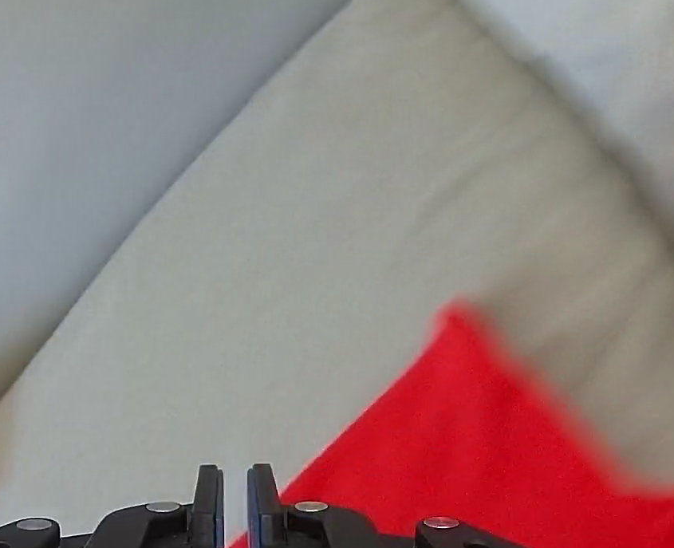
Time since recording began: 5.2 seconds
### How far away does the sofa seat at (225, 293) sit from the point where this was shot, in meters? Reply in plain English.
Close to 0.306 metres.

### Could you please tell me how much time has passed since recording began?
5.2 seconds

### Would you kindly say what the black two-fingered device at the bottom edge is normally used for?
It is normally used for grasping and holding objects.

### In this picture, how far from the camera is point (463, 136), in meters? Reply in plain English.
Around 0.239 metres.

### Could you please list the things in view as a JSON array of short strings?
["red cloth-like item", "beige cushioned surface", "pale grey surface", "whitish surface", "black gripper fingers"]

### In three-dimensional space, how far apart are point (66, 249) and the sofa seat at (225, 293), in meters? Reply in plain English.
That's roughly 0.228 metres.

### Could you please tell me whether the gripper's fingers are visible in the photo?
Yes, the gripper's fingers are visible.

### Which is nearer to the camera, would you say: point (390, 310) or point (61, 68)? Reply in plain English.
Point (390, 310) is the nearer one.

